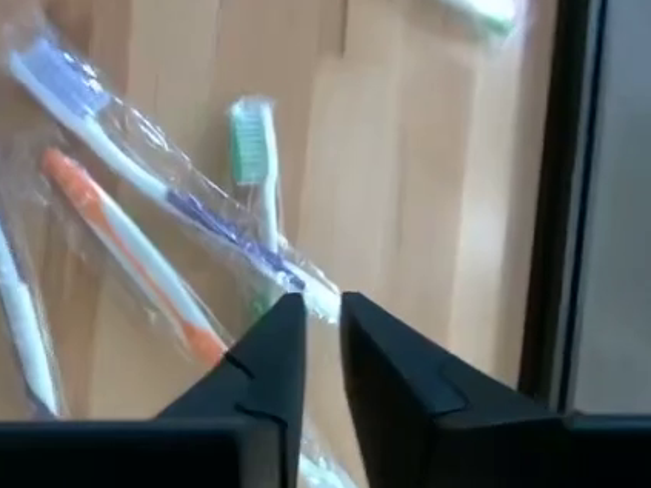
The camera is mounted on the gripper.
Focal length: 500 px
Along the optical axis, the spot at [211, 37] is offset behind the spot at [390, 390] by 0.108 m.
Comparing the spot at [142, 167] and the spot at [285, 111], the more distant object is the spot at [285, 111].
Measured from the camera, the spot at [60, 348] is 0.167 m away.
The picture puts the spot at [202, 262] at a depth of 0.188 m.
